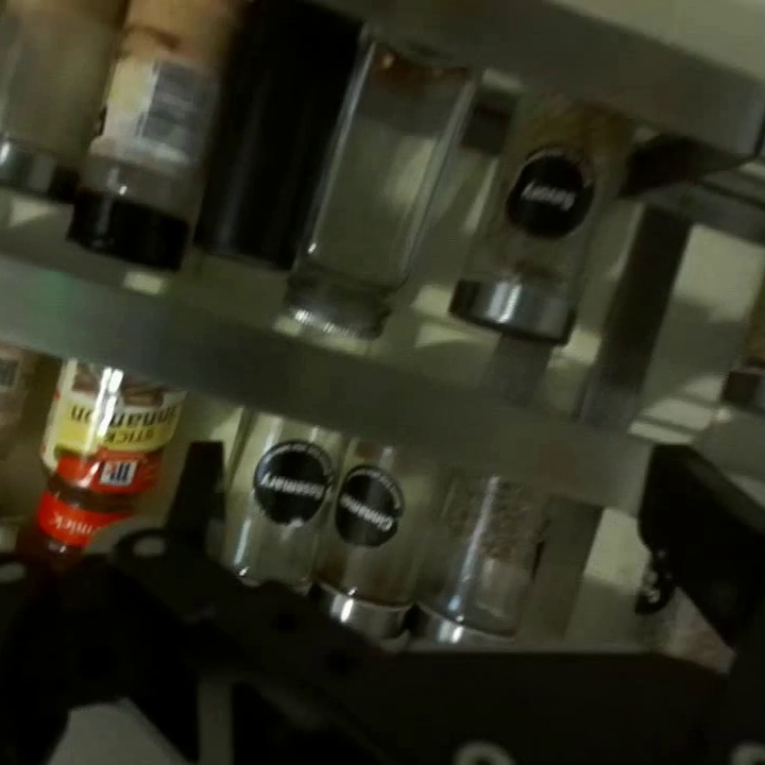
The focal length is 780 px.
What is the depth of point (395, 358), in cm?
32.1
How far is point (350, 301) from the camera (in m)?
0.296
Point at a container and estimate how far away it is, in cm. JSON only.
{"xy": [563, 157], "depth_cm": 26.2}
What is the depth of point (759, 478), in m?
0.364
